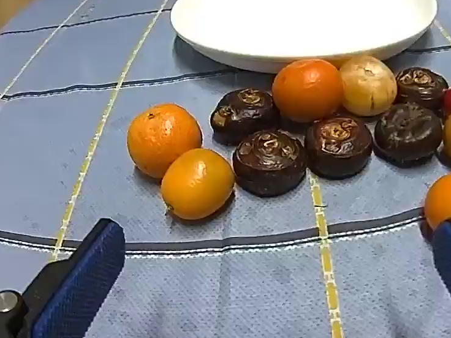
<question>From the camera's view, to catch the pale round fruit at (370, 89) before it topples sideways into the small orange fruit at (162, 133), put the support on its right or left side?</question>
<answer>left</answer>
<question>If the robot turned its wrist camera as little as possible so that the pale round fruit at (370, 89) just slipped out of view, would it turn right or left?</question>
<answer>left</answer>
